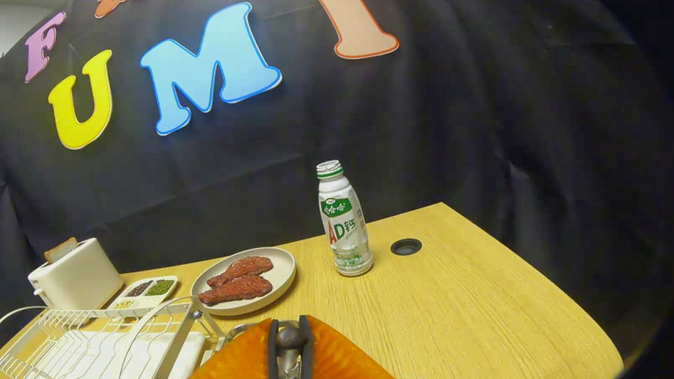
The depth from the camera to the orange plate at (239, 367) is 77 millimetres.
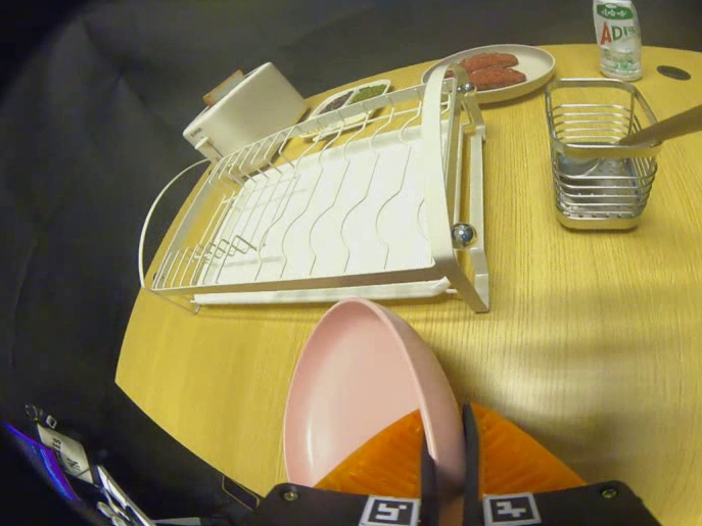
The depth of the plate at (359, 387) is 208 millimetres.
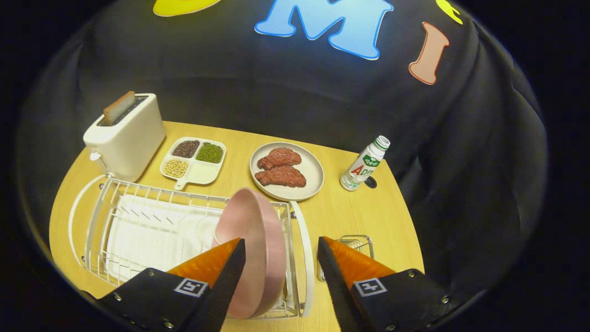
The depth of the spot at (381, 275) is 76 millimetres.
